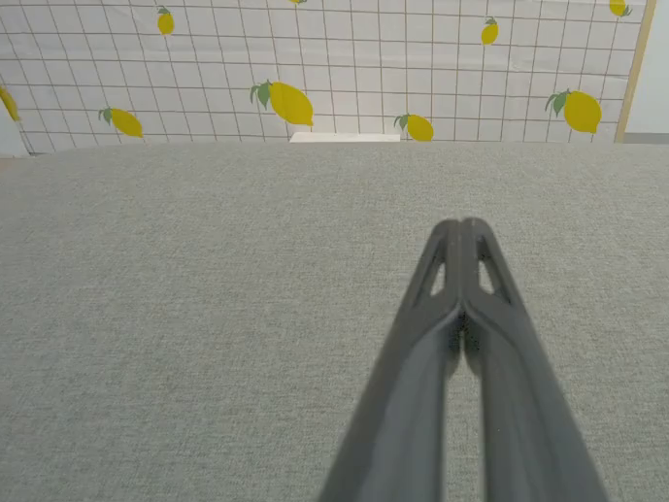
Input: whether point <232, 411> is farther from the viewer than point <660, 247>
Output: No
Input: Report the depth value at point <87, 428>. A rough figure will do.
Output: Approximately 0.25 m
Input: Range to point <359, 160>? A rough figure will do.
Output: Approximately 0.43 m
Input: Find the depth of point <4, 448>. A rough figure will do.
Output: Approximately 0.25 m
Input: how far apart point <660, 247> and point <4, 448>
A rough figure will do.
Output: Approximately 0.37 m
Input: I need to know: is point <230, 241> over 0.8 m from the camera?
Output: No
